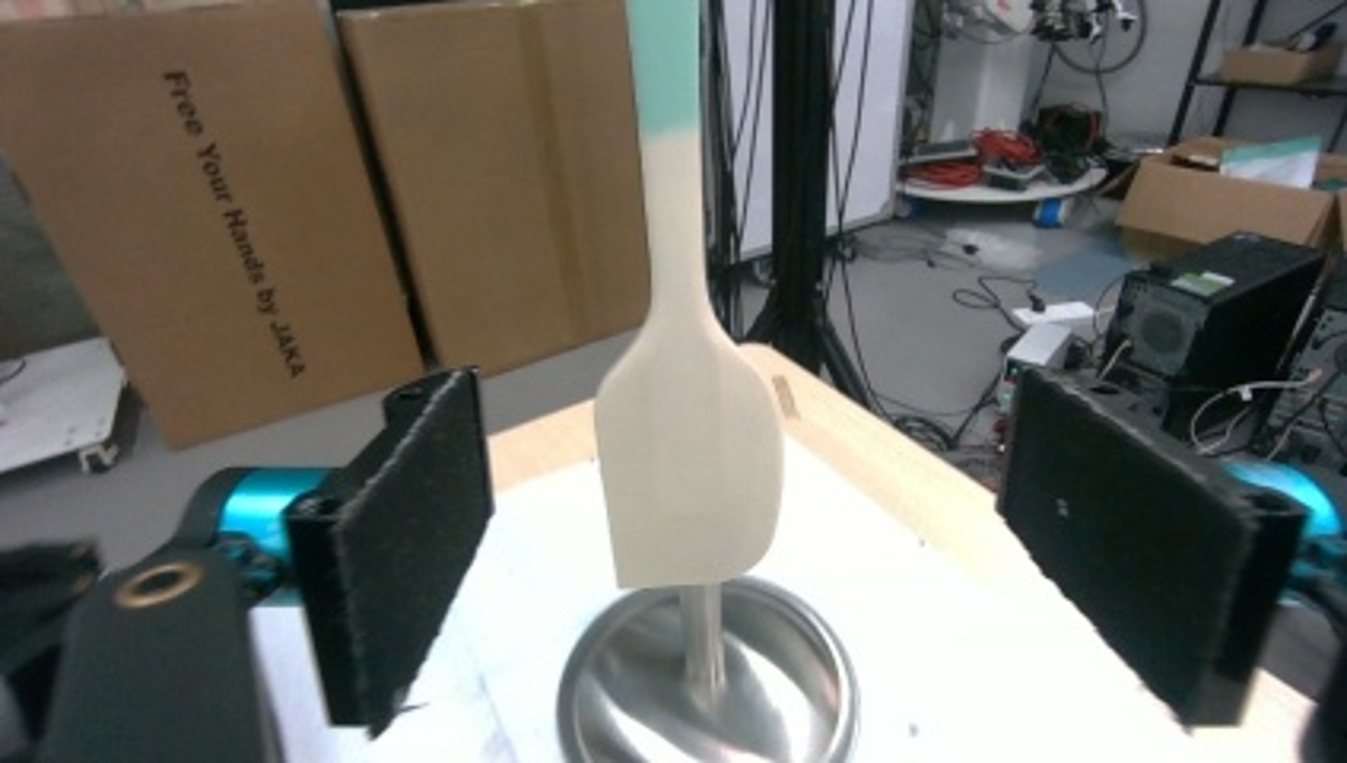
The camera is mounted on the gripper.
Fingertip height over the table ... 24.2 centimeters
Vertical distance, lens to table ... 30.5 centimeters
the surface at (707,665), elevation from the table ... 2.7 centimeters
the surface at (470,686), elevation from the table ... 0.0 centimeters
